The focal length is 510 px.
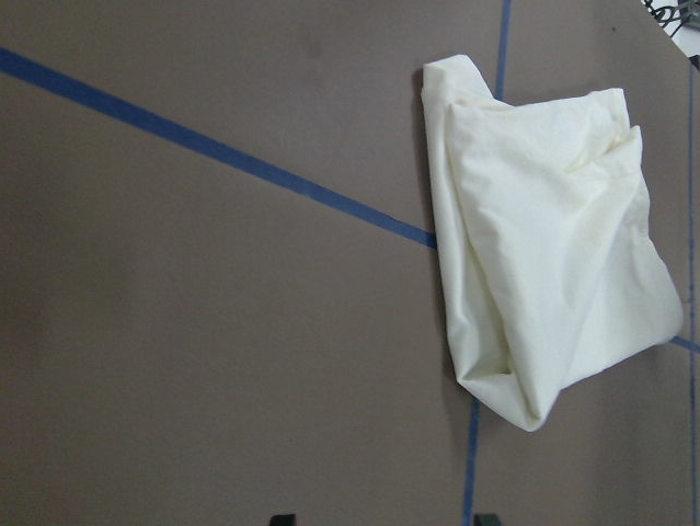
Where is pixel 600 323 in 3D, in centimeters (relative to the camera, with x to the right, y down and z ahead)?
(23.6, 5.7, 47.8)

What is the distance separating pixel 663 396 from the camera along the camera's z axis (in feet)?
1.831

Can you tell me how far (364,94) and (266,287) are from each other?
0.482 feet

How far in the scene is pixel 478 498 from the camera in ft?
1.197

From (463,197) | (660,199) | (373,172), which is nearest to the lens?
(373,172)

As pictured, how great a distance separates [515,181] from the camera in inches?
15.64

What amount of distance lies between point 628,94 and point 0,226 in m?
0.616

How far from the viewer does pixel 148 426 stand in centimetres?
23.7

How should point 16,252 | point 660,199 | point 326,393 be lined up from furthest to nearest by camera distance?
point 660,199 → point 326,393 → point 16,252

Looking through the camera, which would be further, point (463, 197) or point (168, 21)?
point (463, 197)

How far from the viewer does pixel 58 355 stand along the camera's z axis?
0.715 ft

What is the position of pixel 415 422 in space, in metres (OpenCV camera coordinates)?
(0.043, 0.105, 0.336)

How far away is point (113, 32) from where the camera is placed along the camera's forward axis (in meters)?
0.245

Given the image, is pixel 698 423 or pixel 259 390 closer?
pixel 259 390

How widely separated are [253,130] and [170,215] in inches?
2.73

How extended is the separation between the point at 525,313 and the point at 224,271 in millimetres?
227

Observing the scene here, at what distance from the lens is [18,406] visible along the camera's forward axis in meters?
0.207

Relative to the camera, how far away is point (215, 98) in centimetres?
27.3

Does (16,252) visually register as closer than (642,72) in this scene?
Yes

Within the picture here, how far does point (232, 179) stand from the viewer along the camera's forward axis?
10.82 inches

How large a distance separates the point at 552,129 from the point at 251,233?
0.301 metres

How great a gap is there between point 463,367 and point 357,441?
0.098m

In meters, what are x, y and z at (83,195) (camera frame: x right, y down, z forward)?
(-0.120, -0.030, 0.230)
